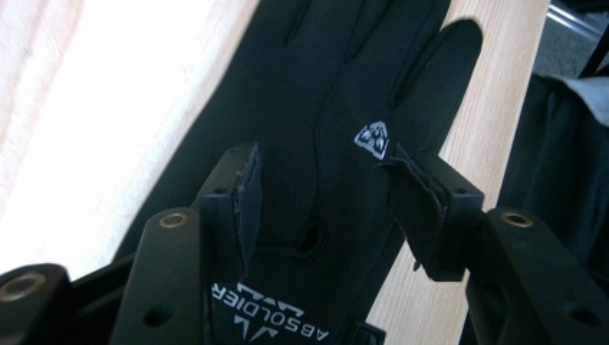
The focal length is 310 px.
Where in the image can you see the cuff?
(269, 328)

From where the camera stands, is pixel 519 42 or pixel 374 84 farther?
pixel 519 42

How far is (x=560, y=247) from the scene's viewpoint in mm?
61

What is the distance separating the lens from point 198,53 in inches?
5.82

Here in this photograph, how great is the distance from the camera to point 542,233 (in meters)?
0.065

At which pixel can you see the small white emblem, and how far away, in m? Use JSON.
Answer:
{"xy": [372, 135], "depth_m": 0.140}

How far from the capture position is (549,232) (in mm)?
66

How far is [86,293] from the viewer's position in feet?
0.212

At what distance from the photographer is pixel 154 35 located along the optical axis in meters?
0.146

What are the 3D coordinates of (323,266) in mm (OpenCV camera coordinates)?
(7, 34, 114)

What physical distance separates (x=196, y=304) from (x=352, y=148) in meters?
0.100

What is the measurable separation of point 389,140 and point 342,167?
28 mm

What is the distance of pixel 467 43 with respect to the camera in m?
0.164

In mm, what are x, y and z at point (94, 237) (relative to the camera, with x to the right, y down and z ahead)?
(-90, 28, 132)

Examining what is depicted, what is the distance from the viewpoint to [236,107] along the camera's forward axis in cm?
13.8

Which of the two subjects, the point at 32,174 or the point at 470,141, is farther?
the point at 470,141

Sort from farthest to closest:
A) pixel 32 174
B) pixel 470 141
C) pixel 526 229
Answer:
pixel 470 141 → pixel 32 174 → pixel 526 229

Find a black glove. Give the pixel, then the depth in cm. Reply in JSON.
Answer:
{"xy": [345, 92], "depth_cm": 14.6}

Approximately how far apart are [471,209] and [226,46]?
12.9 centimetres

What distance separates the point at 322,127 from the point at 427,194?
69mm
